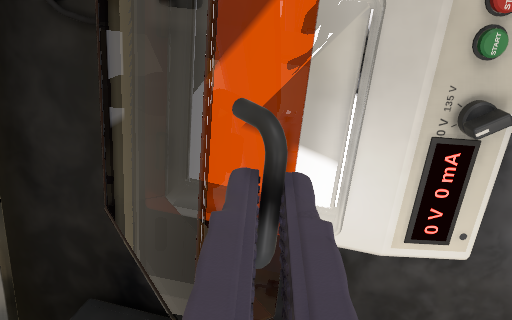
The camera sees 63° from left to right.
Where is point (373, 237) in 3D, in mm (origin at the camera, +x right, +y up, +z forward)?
(90, -60, 321)

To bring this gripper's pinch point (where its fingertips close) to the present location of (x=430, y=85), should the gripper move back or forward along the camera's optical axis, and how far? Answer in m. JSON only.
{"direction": "forward", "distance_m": 0.108}

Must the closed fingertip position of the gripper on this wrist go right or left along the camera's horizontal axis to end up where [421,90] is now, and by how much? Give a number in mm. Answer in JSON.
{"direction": "right", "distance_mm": 104}

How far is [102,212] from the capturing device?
17.62 inches

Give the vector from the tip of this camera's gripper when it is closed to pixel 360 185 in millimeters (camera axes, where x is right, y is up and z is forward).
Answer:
(72, -7, 141)

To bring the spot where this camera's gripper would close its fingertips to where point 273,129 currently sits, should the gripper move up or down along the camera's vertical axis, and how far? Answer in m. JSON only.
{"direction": "up", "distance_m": 0.022}

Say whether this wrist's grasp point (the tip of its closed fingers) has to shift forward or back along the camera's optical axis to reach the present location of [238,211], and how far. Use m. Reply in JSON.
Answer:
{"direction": "back", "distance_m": 0.039}

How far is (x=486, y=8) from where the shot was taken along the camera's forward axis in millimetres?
258

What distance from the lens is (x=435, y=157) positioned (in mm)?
293

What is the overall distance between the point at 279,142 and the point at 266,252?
0.144 ft

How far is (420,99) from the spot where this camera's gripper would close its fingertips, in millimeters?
161

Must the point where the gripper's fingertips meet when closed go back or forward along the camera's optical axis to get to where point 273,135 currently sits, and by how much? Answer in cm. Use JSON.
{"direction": "back", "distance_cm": 2.3}

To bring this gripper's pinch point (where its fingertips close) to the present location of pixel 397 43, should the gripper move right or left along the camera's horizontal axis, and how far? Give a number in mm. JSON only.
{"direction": "right", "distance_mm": 86}

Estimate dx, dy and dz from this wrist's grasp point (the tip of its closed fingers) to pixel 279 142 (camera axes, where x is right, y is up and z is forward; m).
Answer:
(0.003, 0.018, -0.023)

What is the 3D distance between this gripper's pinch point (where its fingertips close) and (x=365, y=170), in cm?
15.6

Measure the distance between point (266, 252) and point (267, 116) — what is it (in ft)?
0.170

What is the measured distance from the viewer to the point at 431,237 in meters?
0.318

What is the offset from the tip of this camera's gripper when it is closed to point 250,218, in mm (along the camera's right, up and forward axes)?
(-7, -6, -40)

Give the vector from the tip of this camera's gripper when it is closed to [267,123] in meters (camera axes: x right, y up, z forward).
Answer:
(-0.001, 0.024, -0.022)
